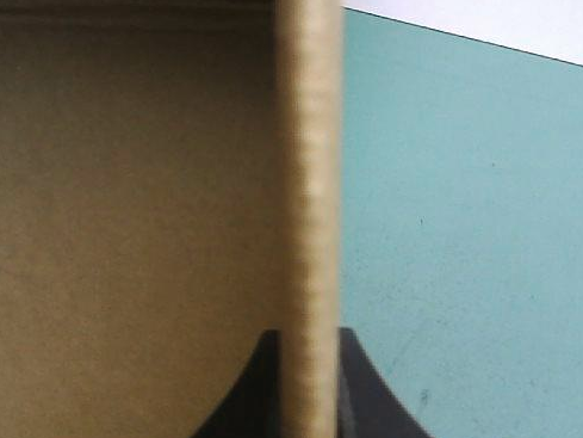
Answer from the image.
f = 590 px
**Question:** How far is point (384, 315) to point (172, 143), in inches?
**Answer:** Roughly 12.9 in in a straight line.

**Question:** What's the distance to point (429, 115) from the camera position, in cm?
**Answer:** It's 56.0 cm away.

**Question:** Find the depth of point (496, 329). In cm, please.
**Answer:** It's 46.5 cm away.

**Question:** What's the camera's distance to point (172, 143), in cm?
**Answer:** It's roughly 18.1 cm from the lens.

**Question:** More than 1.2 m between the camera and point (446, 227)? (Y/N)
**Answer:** N

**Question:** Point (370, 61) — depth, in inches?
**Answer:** 23.3 in, roughly.

